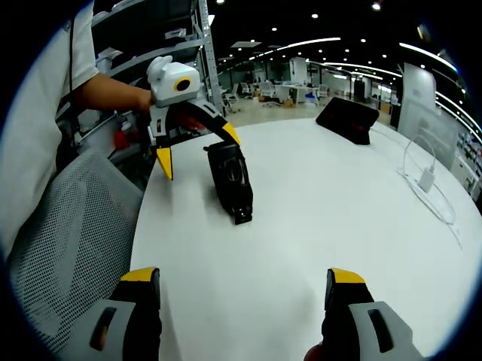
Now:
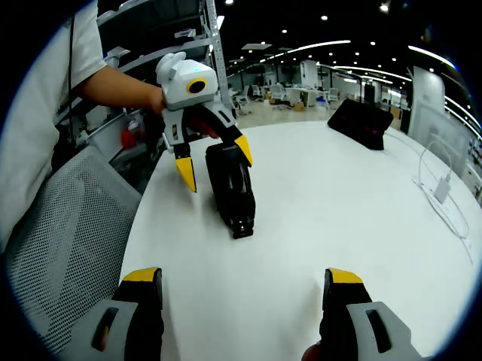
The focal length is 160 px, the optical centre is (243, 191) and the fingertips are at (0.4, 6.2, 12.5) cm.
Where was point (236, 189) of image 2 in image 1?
[236, 181]
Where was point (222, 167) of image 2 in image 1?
[224, 163]
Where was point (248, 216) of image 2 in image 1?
[247, 204]
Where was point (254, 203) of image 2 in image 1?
[252, 193]
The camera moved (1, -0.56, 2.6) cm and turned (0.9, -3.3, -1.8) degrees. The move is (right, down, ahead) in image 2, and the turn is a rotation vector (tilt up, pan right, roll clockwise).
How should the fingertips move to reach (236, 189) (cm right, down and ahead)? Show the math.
Same point in image 1: (236, 181)
Lens distortion: small
With the camera's turn undone = (236, 181) rotated by (-0.9, 3.3, 1.8) degrees = (245, 183)
Disparity in x = 245 − 236 = 9 px, too small to triangulate
Estimated depth ≈ 16.9 cm
Right of the camera = (x − centre x) × depth ÷ focal length = (236 − 243) × 16.9 ÷ 160 = -0.7 cm
Down from the camera = (y − centre y) × depth ÷ focal length = (189 − 191) × 16.9 ÷ 160 = -0.2 cm
From the fingertips = (right, down, depth) − fingertips = (-0.7, -0.2, 16.9) − (0.4, 6.2, 12.5) = (-1.1, -6.4, 4.4) cm
Would closing now pinch that exact spot? no
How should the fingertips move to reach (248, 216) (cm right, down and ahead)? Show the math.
Same point in image 1: (247, 204)
Lens distortion: small
With the camera's turn undone = (247, 204) rotated by (-0.9, 3.3, 1.8) degrees = (256, 207)
Disparity in y = 207 − 216 = -9 px, too small to triangulate
Estimated depth ≈ 17.7 cm
Right of the camera = (x − centre x) × depth ÷ focal length = (248 − 243) × 17.7 ÷ 160 = 0.6 cm
Down from the camera = (y − centre y) × depth ÷ focal length = (216 − 191) × 17.7 ÷ 160 = 2.8 cm
From the fingertips = (right, down, depth) − fingertips = (0.6, 2.8, 17.7) − (0.4, 6.2, 12.5) = (0.2, -3.4, 5.2) cm
Would closing now pinch that exact spot? no
